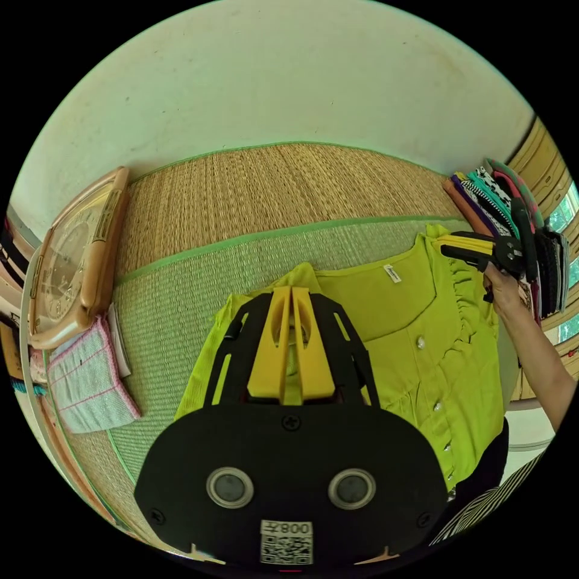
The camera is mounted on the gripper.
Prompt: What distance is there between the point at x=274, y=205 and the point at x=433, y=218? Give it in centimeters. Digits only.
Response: 57.4

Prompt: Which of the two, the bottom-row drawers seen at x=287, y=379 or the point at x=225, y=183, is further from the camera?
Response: No bottom-row drawers visible

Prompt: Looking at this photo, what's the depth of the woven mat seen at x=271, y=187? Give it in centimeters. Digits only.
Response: 36.3

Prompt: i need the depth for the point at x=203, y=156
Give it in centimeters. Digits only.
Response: 37.6

